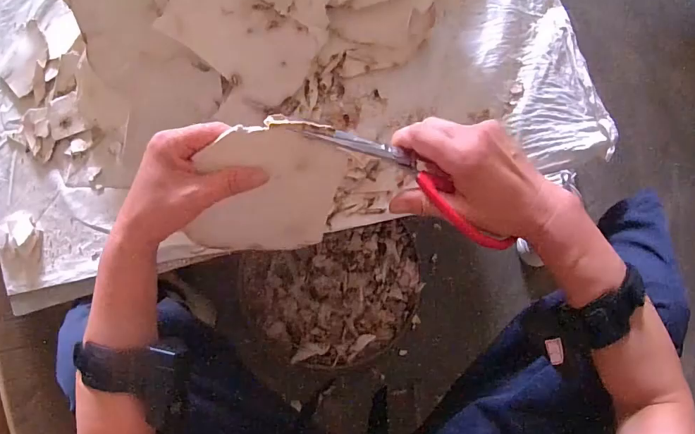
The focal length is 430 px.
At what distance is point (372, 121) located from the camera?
0.466 m

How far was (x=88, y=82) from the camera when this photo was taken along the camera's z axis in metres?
0.457

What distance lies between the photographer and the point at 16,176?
1.602 feet

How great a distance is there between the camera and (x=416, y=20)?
42.9 centimetres

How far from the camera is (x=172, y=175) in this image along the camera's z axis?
10.90 inches

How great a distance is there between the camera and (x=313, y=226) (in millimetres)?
359

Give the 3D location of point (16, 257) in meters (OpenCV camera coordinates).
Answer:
(-0.451, 0.047, 0.468)

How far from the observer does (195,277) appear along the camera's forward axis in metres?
0.708

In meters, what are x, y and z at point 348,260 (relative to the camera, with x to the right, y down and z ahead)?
(0.003, 0.069, 0.684)

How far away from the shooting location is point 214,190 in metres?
0.289

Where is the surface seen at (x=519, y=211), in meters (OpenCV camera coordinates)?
(0.121, -0.006, 0.285)

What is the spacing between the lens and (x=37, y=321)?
0.508m
